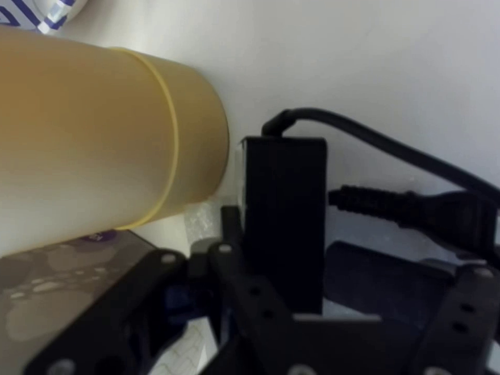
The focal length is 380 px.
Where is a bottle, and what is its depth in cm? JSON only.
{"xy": [51, 146], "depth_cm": 12.2}
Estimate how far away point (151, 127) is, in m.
0.155
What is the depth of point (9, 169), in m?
0.114
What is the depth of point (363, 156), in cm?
16.8
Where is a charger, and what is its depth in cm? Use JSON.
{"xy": [285, 208], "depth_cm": 14.0}
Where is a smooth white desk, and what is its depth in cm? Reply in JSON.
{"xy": [389, 62], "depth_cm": 15.8}
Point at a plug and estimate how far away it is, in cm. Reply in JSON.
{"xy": [436, 211], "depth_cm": 13.6}
